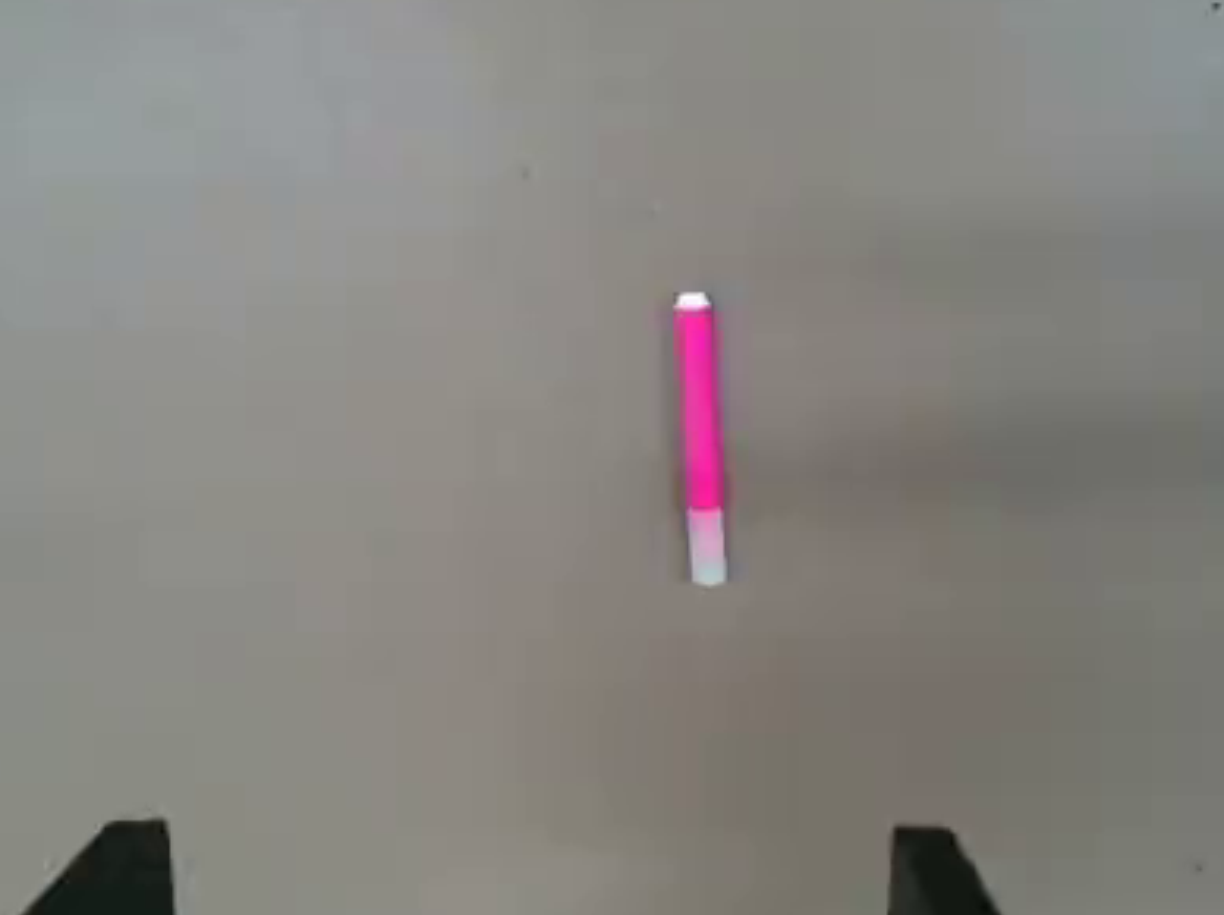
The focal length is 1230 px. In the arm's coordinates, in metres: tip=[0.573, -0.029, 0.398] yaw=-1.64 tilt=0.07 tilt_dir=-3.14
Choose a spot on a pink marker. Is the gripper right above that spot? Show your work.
Pink marker: at (693, 306)
Where the gripper would land: (595, 384)
Offset right in the picture ≈ 0.044 m
Offset up in the picture ≈ 0.035 m
Picture right, in the arm's axes = (cos(yaw), sin(yaw)) = (cos(-1.64), sin(-1.64)) = (-0.069, -0.998)
Picture up, in the arm's axes = (-sin(yaw), cos(yaw)) = (0.998, -0.069)
Move = offset right × picture right + offset up × picture up = 0.044 × (-0.069, -0.998) + 0.035 × (0.998, -0.069) = (0.032, -0.046) m
New position = tip + move = (0.573, -0.029) + (0.032, -0.046) = (0.605, -0.075) m
Length of the move = √(0.032² + (-0.046)²) = 0.056 m
Lined up (within 0.02 m)? 0.056 ≥ 0.02, so no
